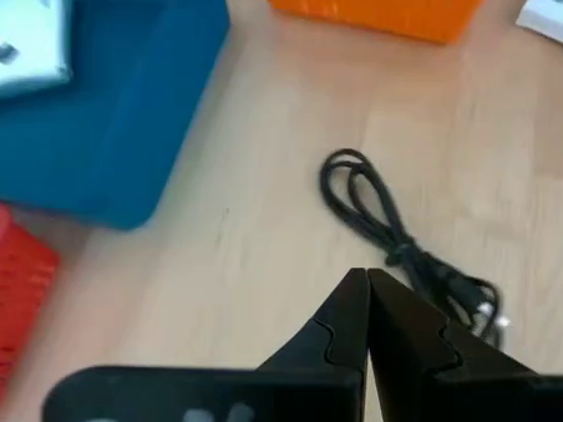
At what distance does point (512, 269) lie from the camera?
19.5 cm

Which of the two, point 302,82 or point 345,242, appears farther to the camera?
point 302,82

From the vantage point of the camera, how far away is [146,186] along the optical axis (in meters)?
0.226

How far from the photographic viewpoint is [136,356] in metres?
0.212

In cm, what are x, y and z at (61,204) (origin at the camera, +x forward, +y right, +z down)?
(18.2, -9.4, -0.3)

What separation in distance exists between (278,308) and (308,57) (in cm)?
16.0

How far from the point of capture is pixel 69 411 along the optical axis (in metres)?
0.039

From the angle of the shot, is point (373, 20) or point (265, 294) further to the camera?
point (373, 20)

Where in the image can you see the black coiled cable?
(395,232)

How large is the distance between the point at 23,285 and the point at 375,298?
0.194 meters

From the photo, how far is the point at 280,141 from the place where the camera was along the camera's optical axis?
243 millimetres

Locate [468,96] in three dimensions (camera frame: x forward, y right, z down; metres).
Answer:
(0.233, 0.113, -0.069)

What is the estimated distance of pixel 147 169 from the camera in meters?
0.222

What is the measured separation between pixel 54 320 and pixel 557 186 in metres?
0.282

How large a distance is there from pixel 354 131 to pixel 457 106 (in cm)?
6.4

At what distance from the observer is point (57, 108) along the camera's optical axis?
11.00 inches

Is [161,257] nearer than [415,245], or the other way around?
[415,245]

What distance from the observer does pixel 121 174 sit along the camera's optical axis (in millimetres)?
199
